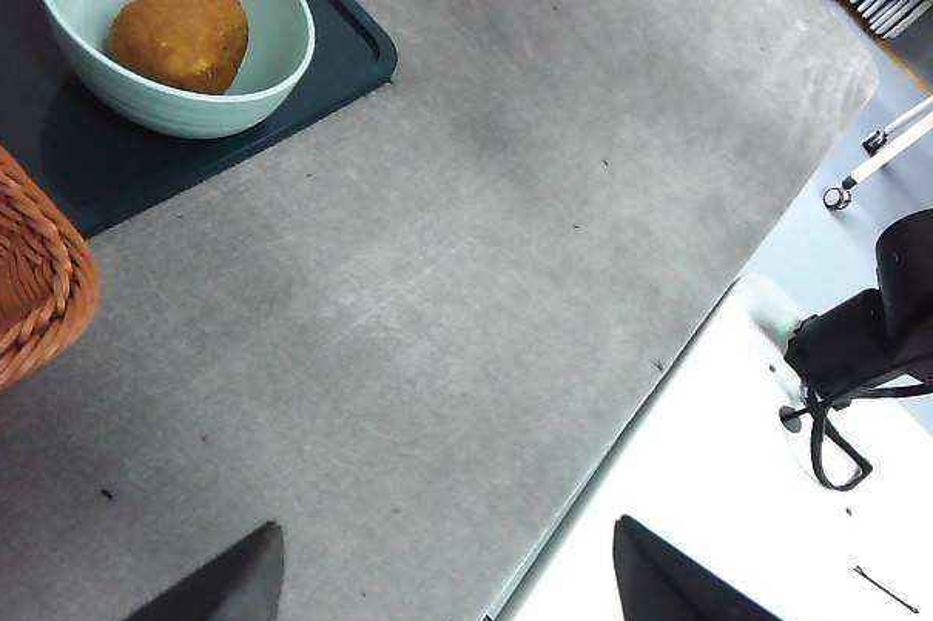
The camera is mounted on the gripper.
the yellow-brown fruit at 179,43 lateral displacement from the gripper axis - 13 cm left
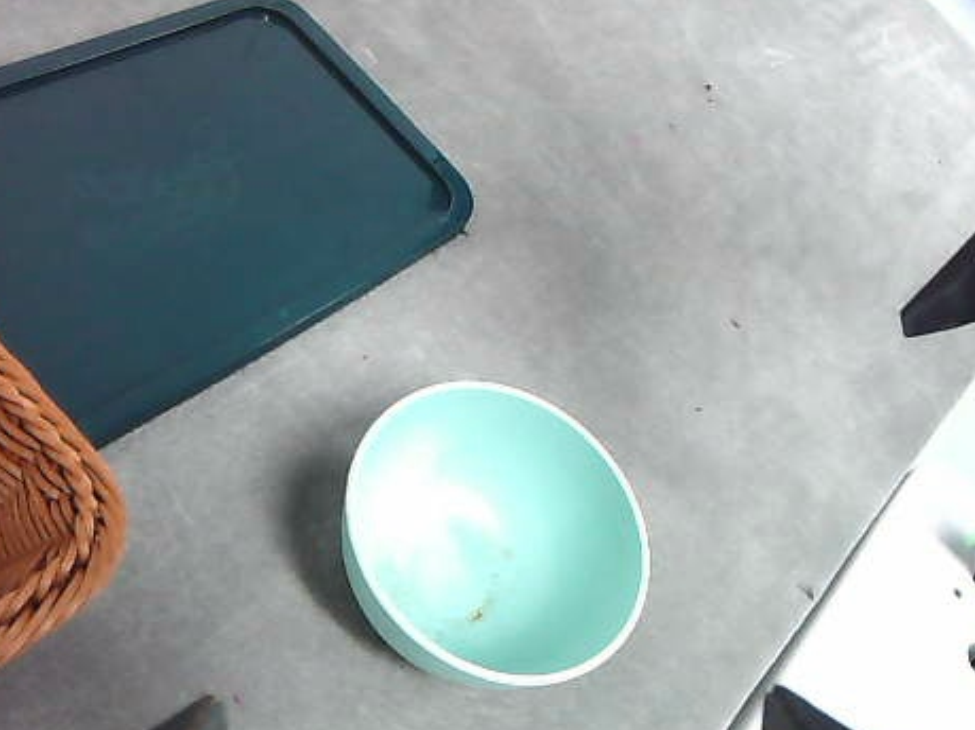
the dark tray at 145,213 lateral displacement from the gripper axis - 15 cm left
